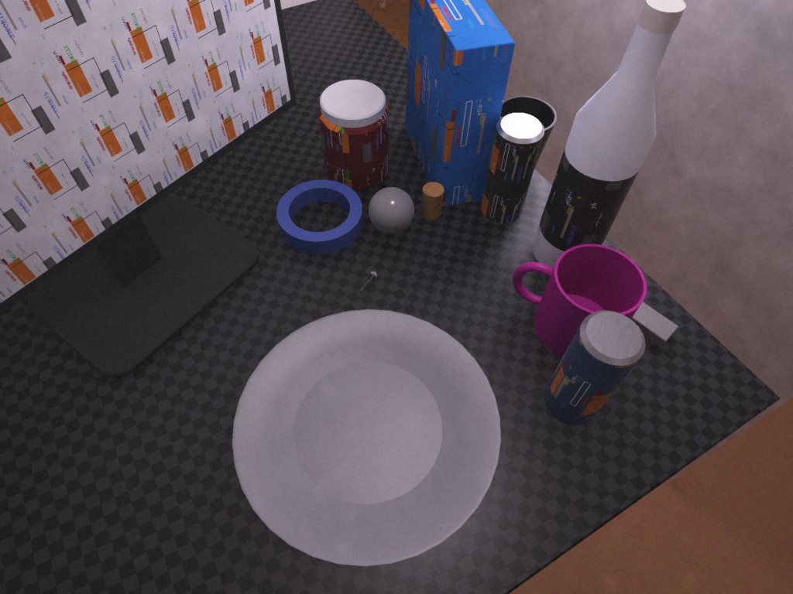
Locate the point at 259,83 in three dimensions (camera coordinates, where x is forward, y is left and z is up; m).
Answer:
(0.615, 0.156, 0.243)

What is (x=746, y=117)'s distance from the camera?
771 millimetres

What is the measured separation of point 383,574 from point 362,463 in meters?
0.096

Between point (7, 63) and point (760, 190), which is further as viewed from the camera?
point (760, 190)

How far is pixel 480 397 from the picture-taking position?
0.534 m

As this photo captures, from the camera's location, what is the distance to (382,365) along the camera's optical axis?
56.9 centimetres

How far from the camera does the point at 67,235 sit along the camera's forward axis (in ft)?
1.678

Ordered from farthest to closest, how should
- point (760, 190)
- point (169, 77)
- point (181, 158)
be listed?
point (760, 190), point (181, 158), point (169, 77)

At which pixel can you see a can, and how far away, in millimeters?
(593, 366), 444 millimeters

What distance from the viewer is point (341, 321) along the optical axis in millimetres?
581

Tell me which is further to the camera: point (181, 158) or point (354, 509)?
point (181, 158)

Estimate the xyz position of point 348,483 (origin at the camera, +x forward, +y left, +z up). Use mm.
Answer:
(498, 45, -172)

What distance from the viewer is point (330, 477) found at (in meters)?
0.501

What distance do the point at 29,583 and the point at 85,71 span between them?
1.409 ft

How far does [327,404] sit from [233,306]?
16.7cm

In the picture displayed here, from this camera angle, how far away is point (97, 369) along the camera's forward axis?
0.557m

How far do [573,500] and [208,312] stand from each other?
0.426 meters

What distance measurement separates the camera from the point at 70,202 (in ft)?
1.631
